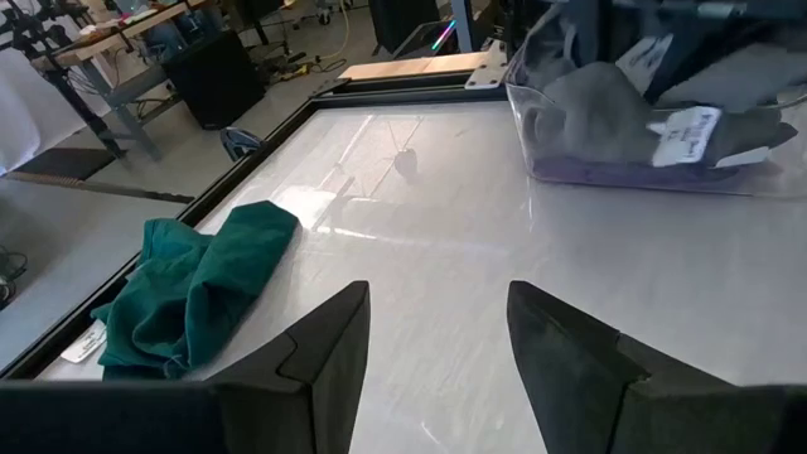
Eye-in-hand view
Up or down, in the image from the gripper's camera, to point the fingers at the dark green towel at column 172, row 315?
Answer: down
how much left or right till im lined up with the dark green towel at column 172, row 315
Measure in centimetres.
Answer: left by 21.6
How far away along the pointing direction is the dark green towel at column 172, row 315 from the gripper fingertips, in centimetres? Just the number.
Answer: 21.1
